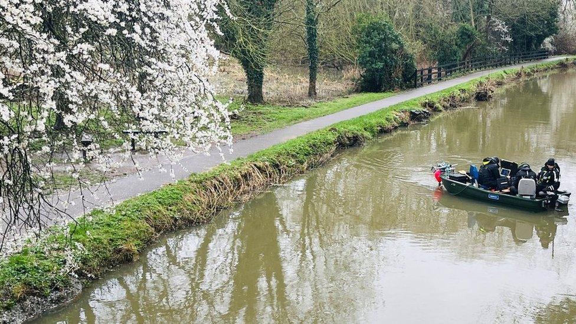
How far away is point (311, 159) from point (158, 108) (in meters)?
8.13

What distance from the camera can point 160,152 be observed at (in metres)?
6.16

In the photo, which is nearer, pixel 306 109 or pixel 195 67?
pixel 195 67

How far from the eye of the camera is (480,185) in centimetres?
1174

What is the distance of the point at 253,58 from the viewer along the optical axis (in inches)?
691

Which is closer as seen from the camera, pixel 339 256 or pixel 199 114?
pixel 199 114

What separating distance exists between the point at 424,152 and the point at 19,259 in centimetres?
1147

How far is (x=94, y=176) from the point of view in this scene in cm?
1055

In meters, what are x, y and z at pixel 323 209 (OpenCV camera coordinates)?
(0.73, 0.98, 11.22)

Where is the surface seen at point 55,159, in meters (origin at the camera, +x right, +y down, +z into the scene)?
(-4.66, -0.05, 10.88)

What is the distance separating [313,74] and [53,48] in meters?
17.3

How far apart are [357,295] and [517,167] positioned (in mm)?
6396

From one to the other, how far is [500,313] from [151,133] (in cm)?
500

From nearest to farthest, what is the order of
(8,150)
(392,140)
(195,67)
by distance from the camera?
1. (8,150)
2. (195,67)
3. (392,140)

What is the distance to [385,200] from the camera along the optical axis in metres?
11.6

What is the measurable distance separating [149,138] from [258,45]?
11951 mm

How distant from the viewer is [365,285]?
780 centimetres

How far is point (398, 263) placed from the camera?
8562 mm

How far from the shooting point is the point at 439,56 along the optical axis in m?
30.9

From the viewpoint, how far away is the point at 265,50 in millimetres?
18094

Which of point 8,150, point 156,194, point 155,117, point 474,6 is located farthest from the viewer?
point 474,6

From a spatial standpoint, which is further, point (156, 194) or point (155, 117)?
point (156, 194)

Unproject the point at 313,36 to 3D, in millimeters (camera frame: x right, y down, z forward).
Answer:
(1054, -5162, 22297)
